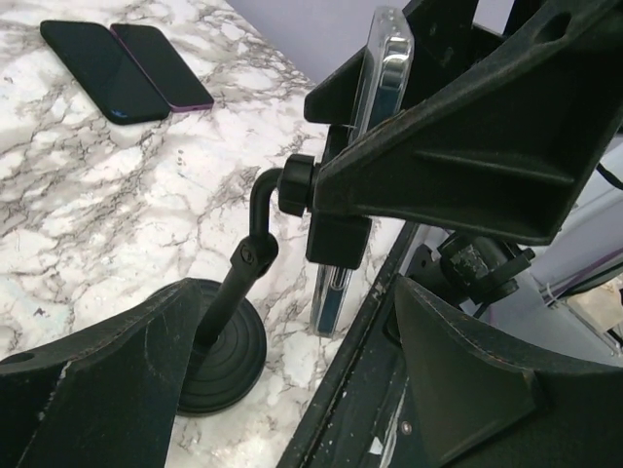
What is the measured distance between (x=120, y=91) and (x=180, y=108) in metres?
0.068

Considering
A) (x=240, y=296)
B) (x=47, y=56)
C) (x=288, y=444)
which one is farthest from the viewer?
(x=47, y=56)

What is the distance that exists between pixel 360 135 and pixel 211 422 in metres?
0.258

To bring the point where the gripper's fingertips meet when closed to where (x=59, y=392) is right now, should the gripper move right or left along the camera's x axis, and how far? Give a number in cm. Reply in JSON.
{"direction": "left", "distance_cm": 3.8}

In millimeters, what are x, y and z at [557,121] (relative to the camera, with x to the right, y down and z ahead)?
(73, -35, 114)

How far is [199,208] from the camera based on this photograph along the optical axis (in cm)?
40.1

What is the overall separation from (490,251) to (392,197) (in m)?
0.322

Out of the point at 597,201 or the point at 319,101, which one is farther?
the point at 597,201

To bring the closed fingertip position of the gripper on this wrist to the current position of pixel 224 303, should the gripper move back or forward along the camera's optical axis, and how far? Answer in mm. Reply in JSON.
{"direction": "forward", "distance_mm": 107}

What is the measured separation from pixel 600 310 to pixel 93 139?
0.896 m

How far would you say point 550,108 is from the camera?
0.367ft

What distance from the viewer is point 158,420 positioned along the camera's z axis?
10.8 cm

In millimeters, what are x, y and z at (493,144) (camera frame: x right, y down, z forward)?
(56, -29, 119)

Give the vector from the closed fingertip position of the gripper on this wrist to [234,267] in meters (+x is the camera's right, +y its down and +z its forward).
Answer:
(-0.040, -0.002, 0.074)

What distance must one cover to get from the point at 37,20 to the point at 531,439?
1.879 feet

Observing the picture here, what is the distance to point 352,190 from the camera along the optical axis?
128 millimetres

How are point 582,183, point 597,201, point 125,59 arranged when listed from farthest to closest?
point 125,59 → point 597,201 → point 582,183

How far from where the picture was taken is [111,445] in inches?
3.28

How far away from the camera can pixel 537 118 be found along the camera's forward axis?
114 millimetres

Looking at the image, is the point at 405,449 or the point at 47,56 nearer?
the point at 405,449

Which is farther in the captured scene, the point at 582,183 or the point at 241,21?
the point at 241,21

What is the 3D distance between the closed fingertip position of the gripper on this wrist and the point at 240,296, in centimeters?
10.7

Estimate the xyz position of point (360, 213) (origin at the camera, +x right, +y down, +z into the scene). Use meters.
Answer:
(0.016, -0.009, 0.132)

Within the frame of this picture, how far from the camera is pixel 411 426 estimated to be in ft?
1.271

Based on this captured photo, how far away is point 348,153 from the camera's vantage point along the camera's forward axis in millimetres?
124

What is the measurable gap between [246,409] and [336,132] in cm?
23.5

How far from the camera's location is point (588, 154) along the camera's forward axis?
0.356ft
